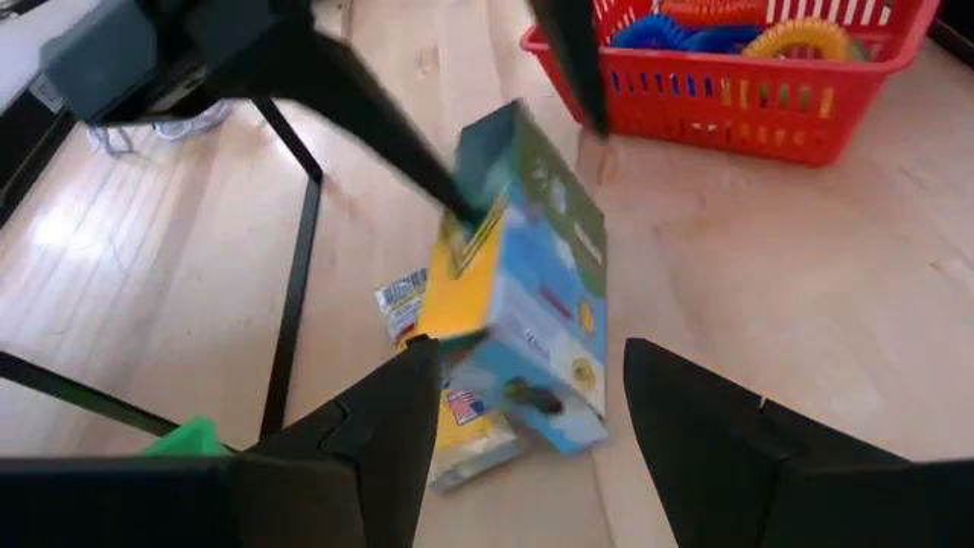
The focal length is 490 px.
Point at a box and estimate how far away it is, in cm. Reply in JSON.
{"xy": [512, 312], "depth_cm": 13.8}
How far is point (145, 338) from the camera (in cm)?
31.0
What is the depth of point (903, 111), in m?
0.209
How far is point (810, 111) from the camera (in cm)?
18.5
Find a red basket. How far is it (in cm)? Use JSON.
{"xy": [766, 107], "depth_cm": 19.4}
